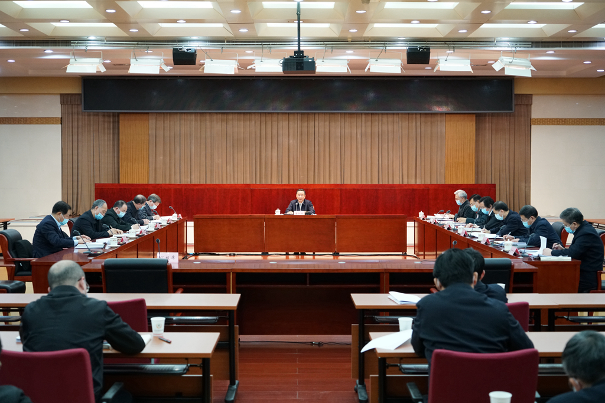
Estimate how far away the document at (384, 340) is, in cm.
444.6
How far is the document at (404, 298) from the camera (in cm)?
623.4
